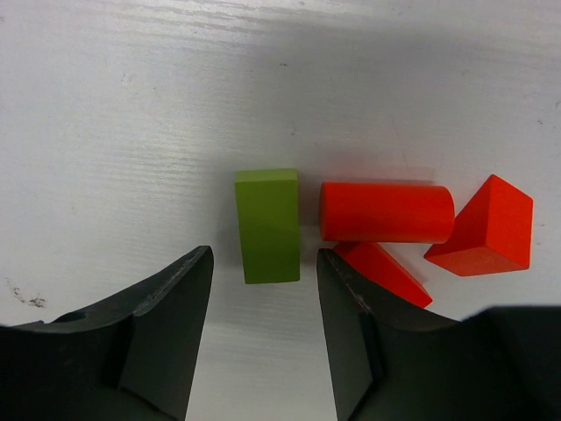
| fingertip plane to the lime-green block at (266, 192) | 1.1cm |
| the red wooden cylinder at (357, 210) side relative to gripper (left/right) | right |
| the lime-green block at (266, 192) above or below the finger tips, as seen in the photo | above |
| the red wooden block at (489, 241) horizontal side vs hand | right |
